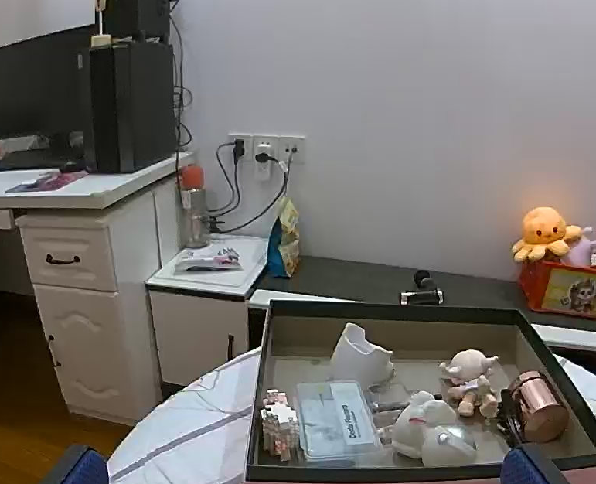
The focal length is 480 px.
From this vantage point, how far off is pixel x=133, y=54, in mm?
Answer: Somewhere near 1178 mm.
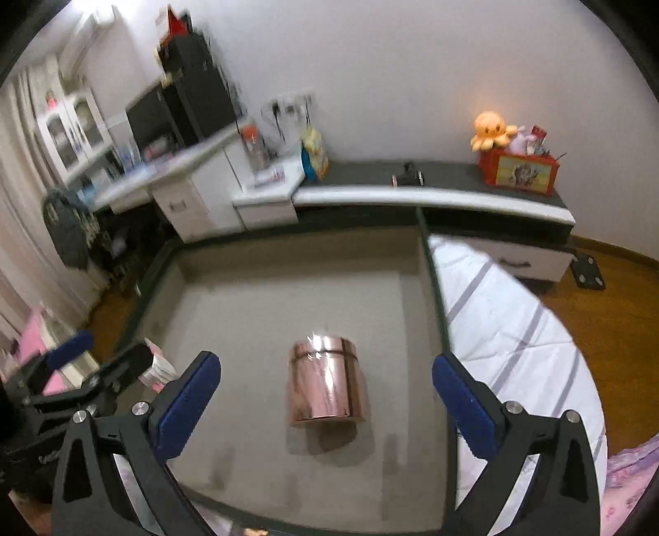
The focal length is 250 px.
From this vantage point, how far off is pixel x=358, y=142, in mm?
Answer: Somewhere near 1054 mm.
